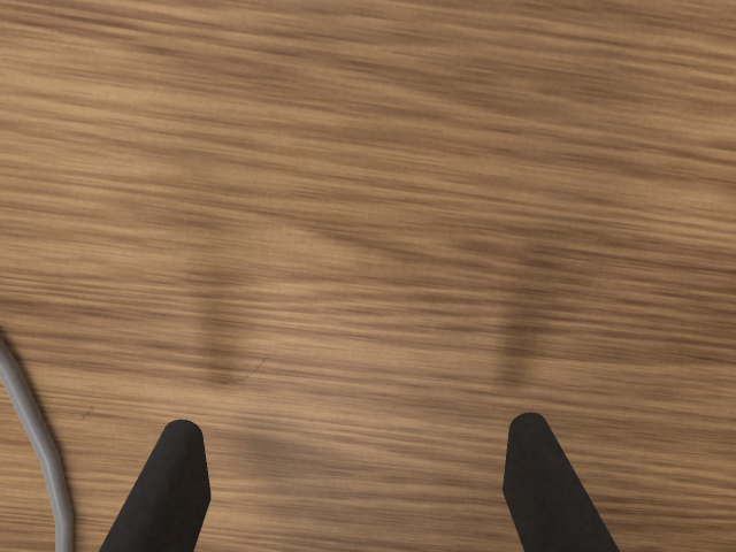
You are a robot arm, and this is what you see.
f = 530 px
The depth of the spot at <593, 547> is 76 mm.
The estimated depth of the spot at <570, 419> from the camera is 134 mm.
The camera sees the spot at <177, 138> at a depth of 106 mm.
Along the camera's viewing axis, the spot at <113, 266> is 117 mm out.
Seen from the camera, the spot at <454, 383> lies at a depth of 130 mm.
Measured point to point, the spot at <593, 547> and the spot at <593, 436> are 65 mm apart.
